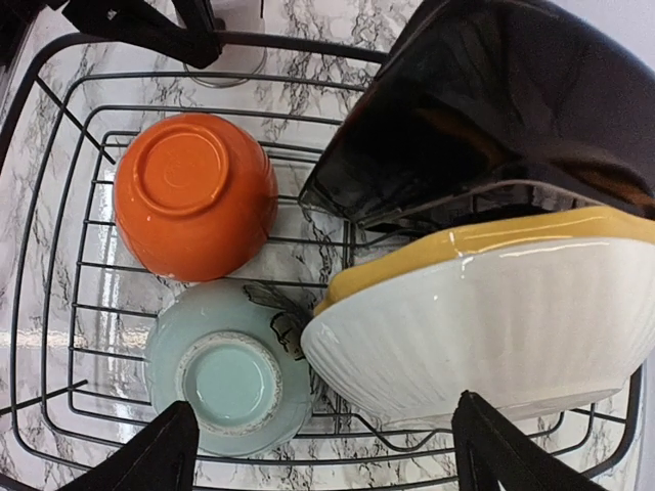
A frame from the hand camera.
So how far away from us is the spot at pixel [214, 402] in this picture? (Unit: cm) 15.6
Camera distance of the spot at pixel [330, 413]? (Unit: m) 0.237
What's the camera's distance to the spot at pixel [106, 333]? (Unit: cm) 22.2
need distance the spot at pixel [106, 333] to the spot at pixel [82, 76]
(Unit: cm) 23.8
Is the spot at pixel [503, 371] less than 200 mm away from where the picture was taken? Yep.
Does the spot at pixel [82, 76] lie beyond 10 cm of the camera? Yep.
